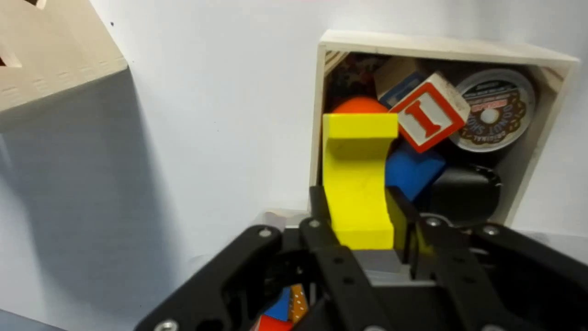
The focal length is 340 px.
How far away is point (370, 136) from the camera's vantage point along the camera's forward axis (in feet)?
0.52

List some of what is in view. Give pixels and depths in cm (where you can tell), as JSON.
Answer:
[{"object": "small open wooden box", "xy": [317, 124]}, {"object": "round pod", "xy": [491, 110], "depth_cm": 19.6}, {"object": "letter block", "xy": [425, 116], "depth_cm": 18.3}, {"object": "yellow curved block", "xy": [358, 170], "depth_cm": 16.9}, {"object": "blue block", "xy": [411, 170], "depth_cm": 20.6}]

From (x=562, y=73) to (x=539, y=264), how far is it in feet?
0.41

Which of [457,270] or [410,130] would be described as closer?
[457,270]

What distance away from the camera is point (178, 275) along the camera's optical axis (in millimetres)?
376

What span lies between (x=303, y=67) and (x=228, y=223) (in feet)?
0.55

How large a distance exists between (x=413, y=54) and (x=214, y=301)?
154 millimetres

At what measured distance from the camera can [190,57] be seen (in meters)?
0.26

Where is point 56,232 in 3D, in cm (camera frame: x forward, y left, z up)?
(37.7, 26.9, -7.2)

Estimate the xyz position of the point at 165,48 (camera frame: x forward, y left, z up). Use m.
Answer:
(0.258, 0.101, 0.091)

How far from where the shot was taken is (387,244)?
0.509 feet

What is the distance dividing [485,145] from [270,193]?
0.17 metres

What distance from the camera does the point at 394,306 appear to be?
87mm

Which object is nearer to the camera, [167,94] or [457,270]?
[457,270]

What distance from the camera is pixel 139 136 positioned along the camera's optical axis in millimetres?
299

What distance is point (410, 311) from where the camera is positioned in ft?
0.28

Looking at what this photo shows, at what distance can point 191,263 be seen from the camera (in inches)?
14.26

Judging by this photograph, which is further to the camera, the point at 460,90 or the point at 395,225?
the point at 460,90
